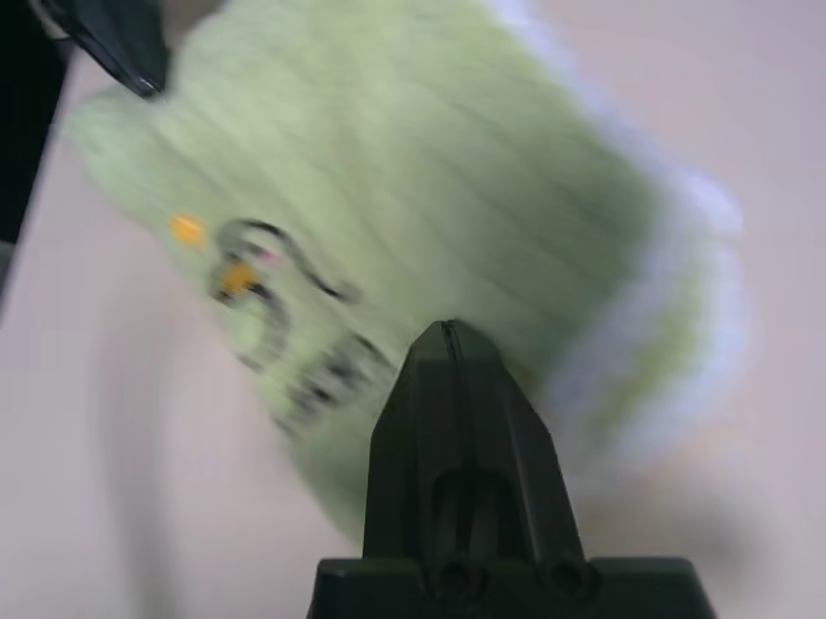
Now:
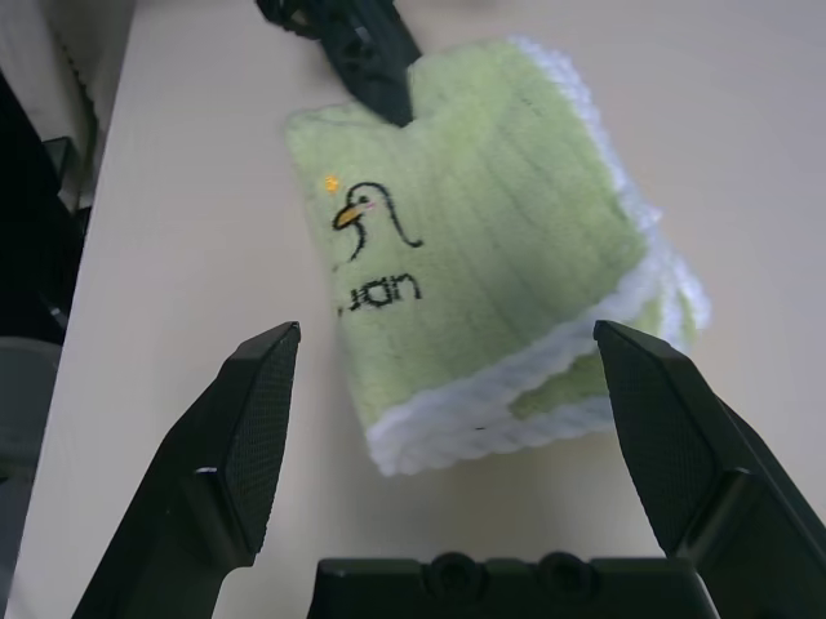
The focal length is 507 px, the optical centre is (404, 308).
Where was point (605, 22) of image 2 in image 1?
out of view
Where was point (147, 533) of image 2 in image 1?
on the gripper
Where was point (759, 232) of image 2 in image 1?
out of view
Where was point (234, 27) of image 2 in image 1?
out of view
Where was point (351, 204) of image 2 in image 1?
moved
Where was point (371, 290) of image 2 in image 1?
moved
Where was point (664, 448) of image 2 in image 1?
on the gripper
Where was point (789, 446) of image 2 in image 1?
out of view
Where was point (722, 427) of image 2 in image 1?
on the gripper
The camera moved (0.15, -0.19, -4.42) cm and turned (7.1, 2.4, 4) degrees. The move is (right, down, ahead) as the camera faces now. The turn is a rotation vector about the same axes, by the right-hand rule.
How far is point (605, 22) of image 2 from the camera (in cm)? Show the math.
Match in image 1: out of view, so can't triangulate
Depth ≈ 29.6 cm
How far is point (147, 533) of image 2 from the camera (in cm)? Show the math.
Match in image 1: it moves with the camera, so can't triangulate
Depth ≈ 6.9 cm
